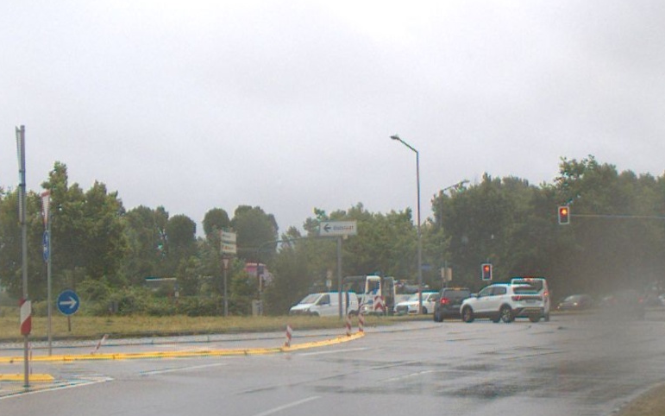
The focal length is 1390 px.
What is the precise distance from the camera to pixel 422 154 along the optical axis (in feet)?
150

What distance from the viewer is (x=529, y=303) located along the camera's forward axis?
5908 centimetres

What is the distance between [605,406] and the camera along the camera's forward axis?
57.0ft

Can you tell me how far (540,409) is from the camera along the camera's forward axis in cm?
1698

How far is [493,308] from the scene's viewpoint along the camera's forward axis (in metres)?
59.9

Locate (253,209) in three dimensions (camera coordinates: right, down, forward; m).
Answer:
(-2.62, 0.05, 45.76)

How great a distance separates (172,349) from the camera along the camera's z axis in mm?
30854

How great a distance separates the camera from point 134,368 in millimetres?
24143

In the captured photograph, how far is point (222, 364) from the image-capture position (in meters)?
25.2

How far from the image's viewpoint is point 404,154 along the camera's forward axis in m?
46.0
